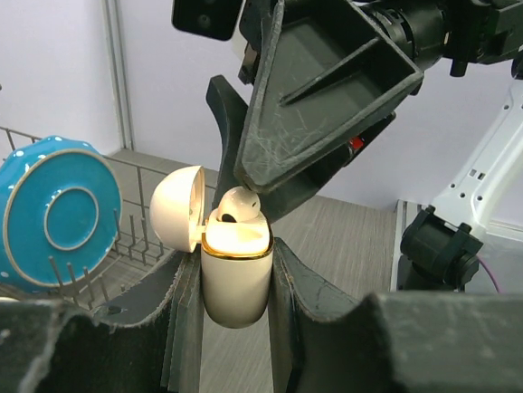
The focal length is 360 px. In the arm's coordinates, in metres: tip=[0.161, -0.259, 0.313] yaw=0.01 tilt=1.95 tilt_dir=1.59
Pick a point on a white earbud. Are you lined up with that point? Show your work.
White earbud: pixel (238, 206)
Going straight down, the gripper lands at: (236, 243)
Error right in the picture ~ 0.001 m
Error up in the picture ~ -0.017 m, ignoring height (the point only appears above the landing spot because of the viewpoint)
Picture right, in the arm's axes = (cos(yaw), sin(yaw)) = (cos(0.01), sin(0.01)) = (1.000, 0.010)
Picture up, in the arm's axes = (-sin(yaw), cos(yaw)) = (-0.010, 1.000)
Move = error right * picture right + error up * picture up = 0.001 * (1.000, 0.010) + (-0.017) * (-0.010, 1.000) = (0.001, -0.017) m
New position = tip + move = (0.161, -0.259) + (0.001, -0.017) = (0.162, -0.276) m
Length of the move = sqrt(0.001**2 + (-0.017)**2) = 0.017 m
Lined up (within 0.02 m)? 0.017 < 0.02, so yes
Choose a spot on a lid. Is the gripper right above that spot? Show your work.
Lid: pixel (177, 200)
Going straight down, the gripper lands at: (236, 243)
Error right in the picture ~ -0.016 m
Error up in the picture ~ -0.036 m, ignoring height (the point only appears above the landing spot because of the viewpoint)
Picture right, in the arm's axes = (cos(yaw), sin(yaw)) = (cos(0.01), sin(0.01)) = (1.000, 0.010)
Picture up, in the arm's axes = (-sin(yaw), cos(yaw)) = (-0.010, 1.000)
Move = error right * picture right + error up * picture up = -0.016 * (1.000, 0.010) + (-0.036) * (-0.010, 1.000) = (-0.016, -0.036) m
New position = tip + move = (0.161, -0.259) + (-0.016, -0.036) = (0.145, -0.295) m
Length of the move = sqrt((-0.016)**2 + (-0.036)**2) = 0.039 m
Lined up (within 0.02 m)? 0.039 >= 0.02, so no
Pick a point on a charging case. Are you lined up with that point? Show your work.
Charging case: pixel (236, 248)
Going straight down, the gripper lands at: (236, 243)
Error right in the picture ~ 0.000 m
Error up in the picture ~ -0.037 m
Picture right, in the arm's axes = (cos(yaw), sin(yaw)) = (cos(0.01), sin(0.01)) = (1.000, 0.010)
Picture up, in the arm's axes = (-sin(yaw), cos(yaw)) = (-0.010, 1.000)
Move = error right * picture right + error up * picture up = 0.000 * (1.000, 0.010) + (-0.037) * (-0.010, 1.000) = (0.000, -0.037) m
New position = tip + move = (0.161, -0.259) + (0.000, -0.037) = (0.161, -0.296) m
Length of the move = sqrt(0.000**2 + (-0.037)**2) = 0.037 m
Lined up (within 0.02 m)? 0.037 >= 0.02, so no
